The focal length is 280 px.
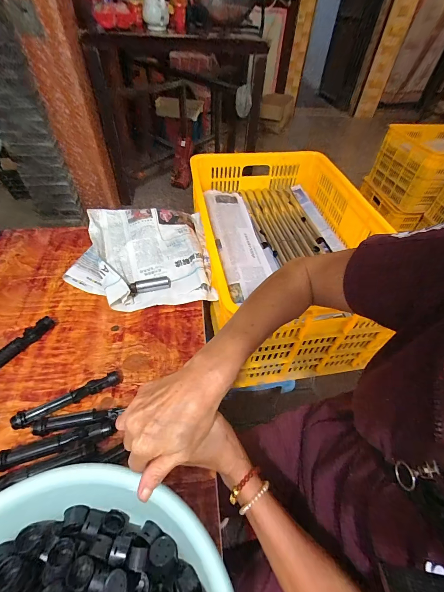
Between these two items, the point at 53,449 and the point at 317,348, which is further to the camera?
the point at 317,348

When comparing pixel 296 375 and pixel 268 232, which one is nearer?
pixel 296 375

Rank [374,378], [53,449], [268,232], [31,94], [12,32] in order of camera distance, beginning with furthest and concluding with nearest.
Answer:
[31,94], [12,32], [268,232], [53,449], [374,378]

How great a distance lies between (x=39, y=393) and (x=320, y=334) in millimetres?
513

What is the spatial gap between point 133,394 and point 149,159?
1977mm

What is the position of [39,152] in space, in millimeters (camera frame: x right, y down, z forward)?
(-942, -741, 1438)

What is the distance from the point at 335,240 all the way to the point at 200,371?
655mm

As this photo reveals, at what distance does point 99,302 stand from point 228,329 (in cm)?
34.8

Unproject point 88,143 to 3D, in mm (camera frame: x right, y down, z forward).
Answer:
(-743, -845, 1545)

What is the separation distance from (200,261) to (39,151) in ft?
4.574

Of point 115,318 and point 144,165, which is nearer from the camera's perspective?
point 115,318

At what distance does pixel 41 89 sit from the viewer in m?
1.350

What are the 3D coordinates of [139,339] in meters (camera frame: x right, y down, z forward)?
(-0.149, 0.079, 0.503)

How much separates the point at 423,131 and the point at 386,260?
1999mm

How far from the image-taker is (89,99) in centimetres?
144.6

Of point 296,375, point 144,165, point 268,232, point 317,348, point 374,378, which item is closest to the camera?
point 374,378

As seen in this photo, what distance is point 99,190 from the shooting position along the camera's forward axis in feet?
5.656

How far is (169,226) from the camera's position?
0.661 meters

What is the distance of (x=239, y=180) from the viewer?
909mm

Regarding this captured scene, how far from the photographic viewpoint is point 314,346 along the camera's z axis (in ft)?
2.010

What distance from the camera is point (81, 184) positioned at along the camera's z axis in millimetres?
1634

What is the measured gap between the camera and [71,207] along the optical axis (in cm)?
167.4

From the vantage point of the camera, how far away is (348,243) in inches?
29.92
